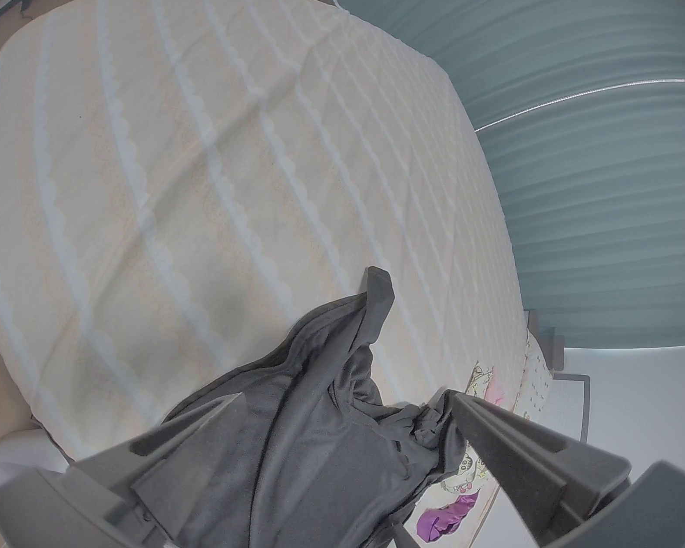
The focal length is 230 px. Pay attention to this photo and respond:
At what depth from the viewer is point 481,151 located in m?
0.882

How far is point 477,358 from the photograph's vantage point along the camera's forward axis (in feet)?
1.734

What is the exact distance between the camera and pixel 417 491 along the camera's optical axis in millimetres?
305

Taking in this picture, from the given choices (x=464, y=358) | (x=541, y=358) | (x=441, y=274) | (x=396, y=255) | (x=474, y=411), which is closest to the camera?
(x=474, y=411)

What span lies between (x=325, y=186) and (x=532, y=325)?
72.21 inches

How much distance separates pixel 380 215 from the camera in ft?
1.063

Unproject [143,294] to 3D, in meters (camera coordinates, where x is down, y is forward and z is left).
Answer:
(0.013, 0.139, 0.152)

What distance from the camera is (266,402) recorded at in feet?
0.607

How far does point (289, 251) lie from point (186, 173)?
0.122 m

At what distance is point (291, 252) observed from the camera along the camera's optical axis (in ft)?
0.748

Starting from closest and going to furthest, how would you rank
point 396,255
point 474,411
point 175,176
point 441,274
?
point 474,411, point 175,176, point 396,255, point 441,274

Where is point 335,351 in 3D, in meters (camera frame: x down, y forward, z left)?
(0.080, 0.225, 0.007)

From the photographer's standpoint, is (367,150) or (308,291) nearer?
(308,291)

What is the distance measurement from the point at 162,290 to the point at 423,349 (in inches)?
14.56

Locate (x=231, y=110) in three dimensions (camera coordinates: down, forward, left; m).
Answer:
(-0.172, 0.193, 0.116)

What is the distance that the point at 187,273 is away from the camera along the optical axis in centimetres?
16.4

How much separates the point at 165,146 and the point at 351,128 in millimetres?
253

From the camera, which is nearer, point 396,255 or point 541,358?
point 396,255

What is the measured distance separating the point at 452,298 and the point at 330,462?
1.256 feet

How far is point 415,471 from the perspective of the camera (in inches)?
11.98

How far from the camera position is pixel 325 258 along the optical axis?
0.832ft

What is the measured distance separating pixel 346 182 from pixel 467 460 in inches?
23.28

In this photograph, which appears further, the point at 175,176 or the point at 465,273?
the point at 465,273
